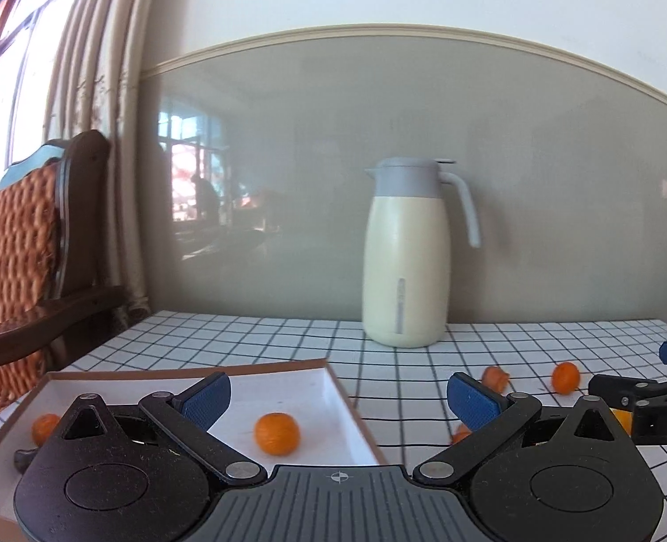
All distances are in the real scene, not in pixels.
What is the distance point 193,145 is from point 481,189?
0.57 meters

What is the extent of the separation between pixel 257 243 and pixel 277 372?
13.76 inches

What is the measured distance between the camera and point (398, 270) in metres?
0.45

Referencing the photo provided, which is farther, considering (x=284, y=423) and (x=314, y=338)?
(x=314, y=338)

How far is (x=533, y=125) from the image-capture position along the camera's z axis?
0.51 m

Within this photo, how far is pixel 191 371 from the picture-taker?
31.1 cm

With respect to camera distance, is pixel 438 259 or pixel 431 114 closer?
pixel 438 259

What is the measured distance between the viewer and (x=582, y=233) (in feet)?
1.74

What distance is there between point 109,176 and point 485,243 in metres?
0.79

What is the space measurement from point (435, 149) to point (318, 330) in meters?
0.38

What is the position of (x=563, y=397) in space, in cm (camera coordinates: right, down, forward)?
(27.6, 14.5, 30.5)

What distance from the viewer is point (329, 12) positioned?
0.53 metres

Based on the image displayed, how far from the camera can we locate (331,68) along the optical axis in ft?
1.79

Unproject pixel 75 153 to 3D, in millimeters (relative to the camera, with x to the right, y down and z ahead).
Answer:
(-509, -244, 479)

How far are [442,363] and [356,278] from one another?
0.800ft

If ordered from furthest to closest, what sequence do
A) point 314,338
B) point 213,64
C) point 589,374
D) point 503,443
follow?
point 213,64
point 314,338
point 589,374
point 503,443

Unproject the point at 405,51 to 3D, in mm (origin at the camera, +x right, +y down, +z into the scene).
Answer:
(133, -421, 521)

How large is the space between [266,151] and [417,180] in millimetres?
305

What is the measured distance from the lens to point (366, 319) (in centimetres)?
50.3

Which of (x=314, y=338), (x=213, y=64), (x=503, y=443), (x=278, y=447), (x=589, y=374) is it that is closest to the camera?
(x=503, y=443)

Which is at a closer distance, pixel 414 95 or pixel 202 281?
pixel 414 95

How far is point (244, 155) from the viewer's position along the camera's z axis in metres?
0.60

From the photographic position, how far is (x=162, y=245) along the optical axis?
2.164ft
